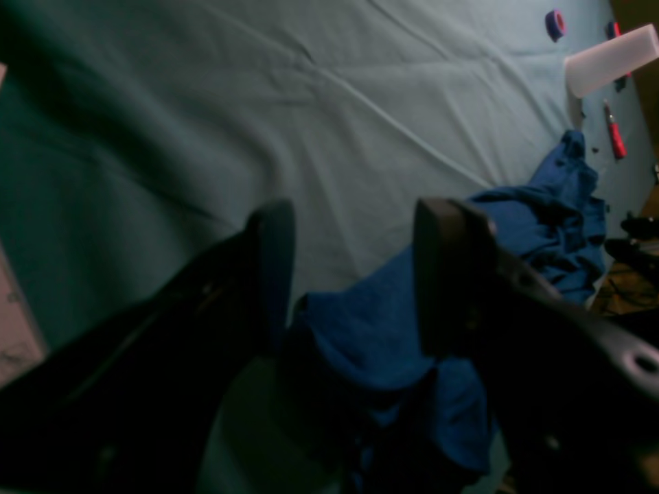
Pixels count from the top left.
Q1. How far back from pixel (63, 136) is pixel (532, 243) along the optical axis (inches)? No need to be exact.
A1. 9 inches

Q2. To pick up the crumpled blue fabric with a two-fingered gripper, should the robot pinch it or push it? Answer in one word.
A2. Pinch

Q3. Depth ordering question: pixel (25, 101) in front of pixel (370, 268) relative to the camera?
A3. yes

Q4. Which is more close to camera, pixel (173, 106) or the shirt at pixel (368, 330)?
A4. pixel (173, 106)

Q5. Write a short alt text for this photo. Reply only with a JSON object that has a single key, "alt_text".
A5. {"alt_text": "Wrist-camera view of two dark gripper fingers over a crumpled cloth on a covered table, with small items in the far corner."}

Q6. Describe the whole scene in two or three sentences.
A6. A dark two-fingered gripper reaches over a crumpled blue piece of fabric lying on a dim, grey-green cloth surface. Toward the top right are a pale cylindrical object, a red tool-like item and a small round purple object. Part of a pale, flat-looking object shows at the left edge.

